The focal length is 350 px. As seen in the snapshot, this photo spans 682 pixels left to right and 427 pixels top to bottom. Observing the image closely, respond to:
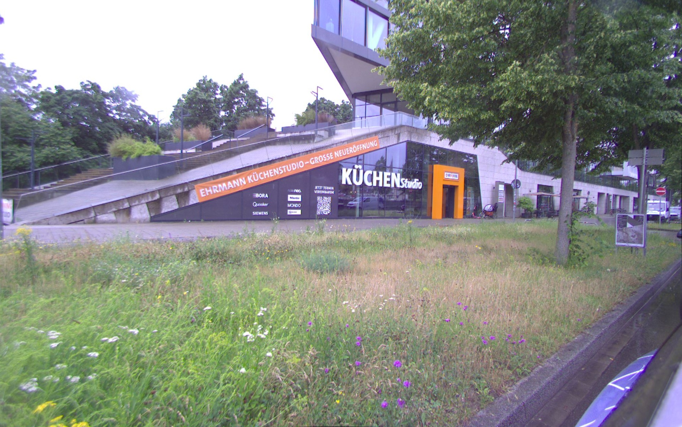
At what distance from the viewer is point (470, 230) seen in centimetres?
1328

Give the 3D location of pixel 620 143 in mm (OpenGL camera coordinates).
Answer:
(12102, 2713, -15040)

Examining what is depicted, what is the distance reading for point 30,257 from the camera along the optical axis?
547 cm

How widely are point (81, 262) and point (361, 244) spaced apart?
5653 millimetres

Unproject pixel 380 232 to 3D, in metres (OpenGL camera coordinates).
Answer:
(1.46, -0.73, -11.63)

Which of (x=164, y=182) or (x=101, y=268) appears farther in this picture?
(x=164, y=182)

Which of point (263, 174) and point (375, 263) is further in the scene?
point (263, 174)

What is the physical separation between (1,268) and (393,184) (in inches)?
818

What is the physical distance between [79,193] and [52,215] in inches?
47.5

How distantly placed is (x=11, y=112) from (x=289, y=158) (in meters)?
29.3

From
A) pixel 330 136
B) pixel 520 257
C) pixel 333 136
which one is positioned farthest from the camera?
pixel 330 136

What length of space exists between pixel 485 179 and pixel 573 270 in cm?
2706

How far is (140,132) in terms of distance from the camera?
42.3 meters

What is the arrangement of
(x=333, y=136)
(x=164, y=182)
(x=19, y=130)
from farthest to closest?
(x=19, y=130), (x=333, y=136), (x=164, y=182)

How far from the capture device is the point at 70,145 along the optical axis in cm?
3473

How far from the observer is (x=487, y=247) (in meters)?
9.89

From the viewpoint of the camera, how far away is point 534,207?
3620 cm

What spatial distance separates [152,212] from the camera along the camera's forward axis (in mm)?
15066

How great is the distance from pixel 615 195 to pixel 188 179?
254 feet

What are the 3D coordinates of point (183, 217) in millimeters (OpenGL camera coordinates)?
(-6892, -365, -15891)

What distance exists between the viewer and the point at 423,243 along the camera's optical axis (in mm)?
10171

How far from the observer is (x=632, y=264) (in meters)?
7.70
